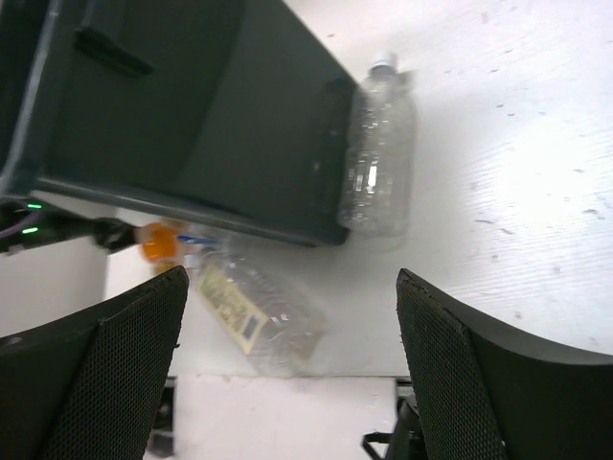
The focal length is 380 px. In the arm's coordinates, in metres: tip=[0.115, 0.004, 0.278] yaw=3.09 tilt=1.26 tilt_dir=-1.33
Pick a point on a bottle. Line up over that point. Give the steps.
Bottle: at (374, 208)
Where the gripper would land: (490, 312)
Gap right in the image ≈ -0.095 m
Gap up in the image ≈ 0.111 m
Image right, in the arm's axes = (cos(yaw), sin(yaw)) = (cos(3.09), sin(3.09)) = (-0.999, 0.052)
Image up, in the arm's axes = (-sin(yaw), cos(yaw)) = (-0.052, -0.999)
Move = gap right × image right + gap up × image up = -0.095 × (-0.999, 0.052) + 0.111 × (-0.052, -0.999) = (0.089, -0.116) m
Target = tip + move = (0.115, 0.004) + (0.089, -0.116) = (0.204, -0.112) m
Distance to move = √(0.089² + (-0.116)²) = 0.146 m
Lined up before moving (within 0.02 m)? 0.146 ≥ 0.02, so no
